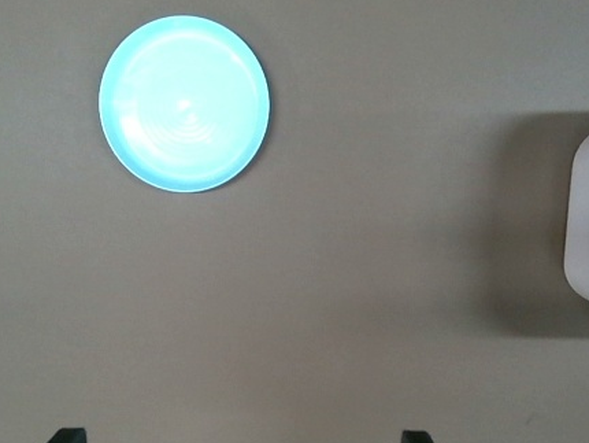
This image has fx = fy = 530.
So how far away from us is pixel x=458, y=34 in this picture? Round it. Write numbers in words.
Fifty-nine centimetres.

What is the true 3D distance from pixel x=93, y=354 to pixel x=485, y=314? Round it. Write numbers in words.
Forty-seven centimetres.

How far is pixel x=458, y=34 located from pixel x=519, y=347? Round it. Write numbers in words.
Thirty-six centimetres.

